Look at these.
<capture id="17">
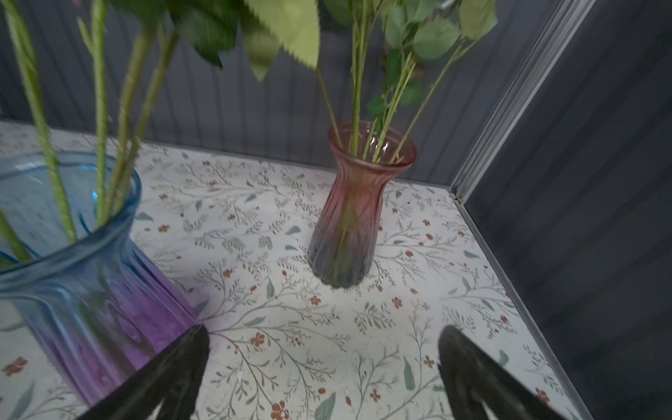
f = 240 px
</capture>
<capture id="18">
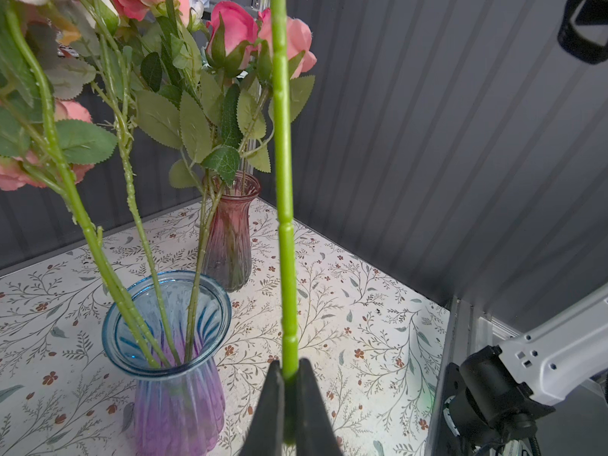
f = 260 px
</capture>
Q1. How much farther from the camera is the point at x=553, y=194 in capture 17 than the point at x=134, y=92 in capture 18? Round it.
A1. 19 cm

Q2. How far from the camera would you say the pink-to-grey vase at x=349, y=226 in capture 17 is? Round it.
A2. Approx. 30 cm

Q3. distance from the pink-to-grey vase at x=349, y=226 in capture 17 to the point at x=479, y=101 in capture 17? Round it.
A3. Approx. 47 cm

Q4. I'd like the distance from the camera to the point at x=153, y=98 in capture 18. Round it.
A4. Approx. 23 cm

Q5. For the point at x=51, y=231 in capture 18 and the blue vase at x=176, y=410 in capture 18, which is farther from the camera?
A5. The point at x=51, y=231 in capture 18

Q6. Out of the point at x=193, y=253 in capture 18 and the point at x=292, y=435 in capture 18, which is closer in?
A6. The point at x=292, y=435 in capture 18

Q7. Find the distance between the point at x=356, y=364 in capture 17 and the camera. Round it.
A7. Approx. 30 cm

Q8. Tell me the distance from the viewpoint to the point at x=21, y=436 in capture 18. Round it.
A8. Approx. 28 cm

